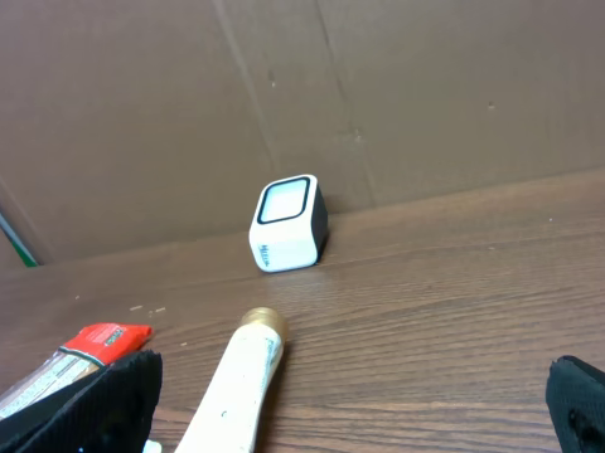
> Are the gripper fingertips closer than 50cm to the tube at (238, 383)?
Yes
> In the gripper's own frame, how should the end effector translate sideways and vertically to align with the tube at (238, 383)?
Left 9.3cm; down 17.9cm
